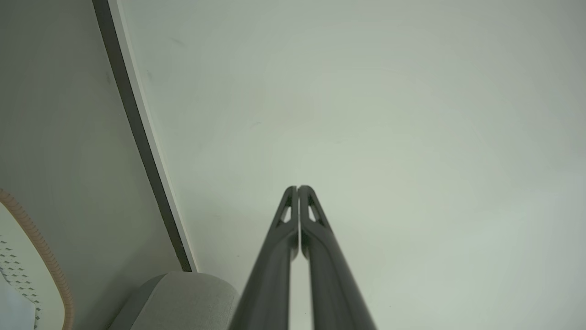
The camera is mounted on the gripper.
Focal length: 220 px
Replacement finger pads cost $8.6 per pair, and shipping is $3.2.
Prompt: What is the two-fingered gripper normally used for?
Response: Grasping and holding objects

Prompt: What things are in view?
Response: A grey gripper, a pale surface, a dark strip, a rounded grey object and a cream object with small dark dots and a brown edge.

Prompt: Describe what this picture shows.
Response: A grey gripper with its fingertips close together points toward a plain, pale surface, with a dark strip and a few partly visible objects on the left.

Prompt: Work out how far the point seen at x=178, y=299 is from the camera's viewpoint. A rough figure will do. Tell me briefly.
Response: About 60 cm.

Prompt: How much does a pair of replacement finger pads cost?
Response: A pair of replacement finger pads costs $8.6.

